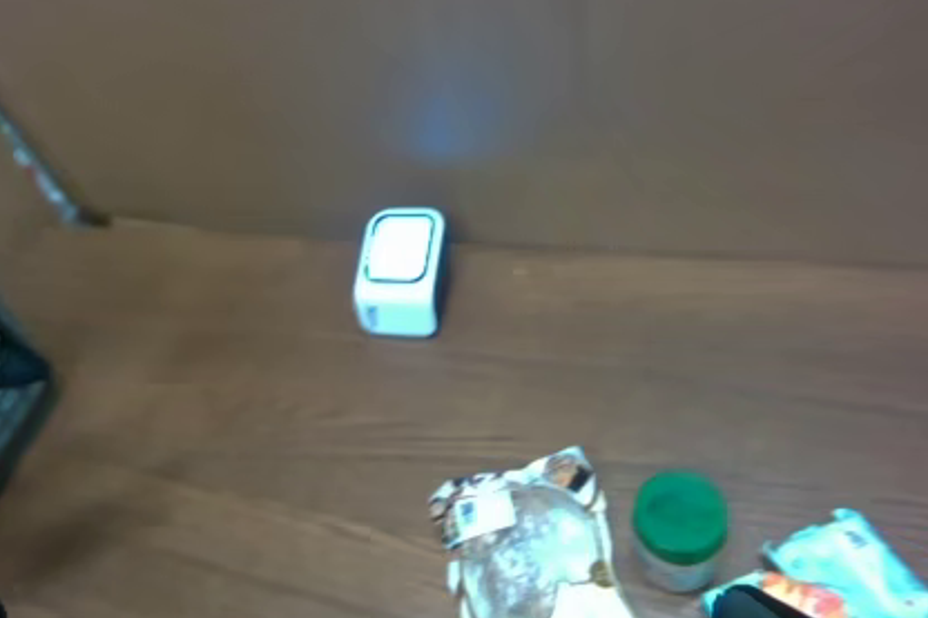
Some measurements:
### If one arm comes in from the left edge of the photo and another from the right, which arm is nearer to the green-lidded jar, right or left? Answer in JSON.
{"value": "right"}

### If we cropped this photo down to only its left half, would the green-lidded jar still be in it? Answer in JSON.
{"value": "no"}

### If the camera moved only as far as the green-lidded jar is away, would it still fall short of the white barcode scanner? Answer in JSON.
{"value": "yes"}

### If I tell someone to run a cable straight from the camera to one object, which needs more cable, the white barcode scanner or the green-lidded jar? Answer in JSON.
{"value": "the white barcode scanner"}

